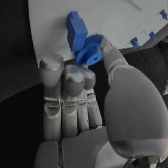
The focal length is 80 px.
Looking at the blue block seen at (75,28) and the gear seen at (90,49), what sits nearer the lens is the blue block.
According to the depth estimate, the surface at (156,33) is twenty-four centimetres from the camera.
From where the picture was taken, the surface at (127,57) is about ninety-two centimetres away.
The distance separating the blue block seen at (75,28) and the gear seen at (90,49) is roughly seven centimetres.
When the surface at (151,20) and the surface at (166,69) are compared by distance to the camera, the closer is the surface at (151,20).
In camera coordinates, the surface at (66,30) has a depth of eight centimetres.
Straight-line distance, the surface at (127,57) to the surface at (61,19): one hundred five centimetres.
